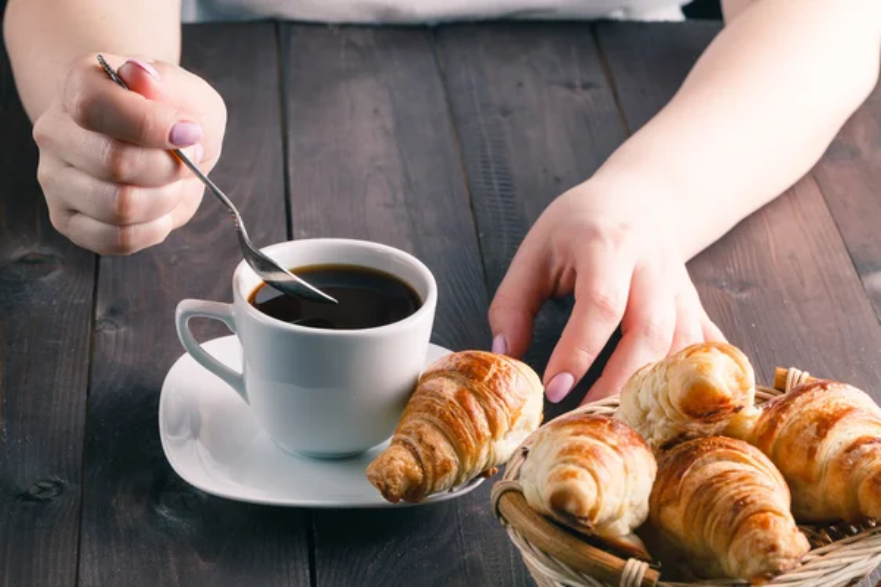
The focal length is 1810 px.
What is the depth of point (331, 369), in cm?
74.9
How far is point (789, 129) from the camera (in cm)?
102.7
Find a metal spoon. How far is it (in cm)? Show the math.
Position in the image: (245, 242)
Opposite edges: (99, 55), (313, 301)
Size in pixels = √((313 − 99)² + (301 − 55)²) = 326 px
Actual size ≈ 14.1 cm
Distance = focal length × actual size / size in pixels = 1810 × 14.1 / 326 = 78.3 cm
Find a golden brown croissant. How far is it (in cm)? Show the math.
Position in the image: (458, 424)
Opposite edges: (379, 490), (529, 367)
Size in pixels = √((529 − 379)² + (490 − 367)²) = 194 px
Actual size ≈ 8.0 cm
Distance = focal length × actual size / size in pixels = 1810 × 8.0 / 194 = 74.6 cm
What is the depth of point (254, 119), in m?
1.072
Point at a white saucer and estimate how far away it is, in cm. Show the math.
Position in the image: (250, 454)
Opposite edges: (159, 407), (467, 492)
Size in pixels = √((467 − 159)² + (492 − 407)²) = 320 px
Actual size ≈ 13.8 cm
Distance = focal length × actual size / size in pixels = 1810 × 13.8 / 320 = 78.1 cm
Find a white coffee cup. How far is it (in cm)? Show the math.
Position in the image: (322, 363)
Opposite edges: (193, 357), (428, 348)
Size in pixels = √((428 − 193)² + (357 − 348)²) = 235 px
Actual size ≈ 9.9 cm
Distance = focal length × actual size / size in pixels = 1810 × 9.9 / 235 = 76.3 cm
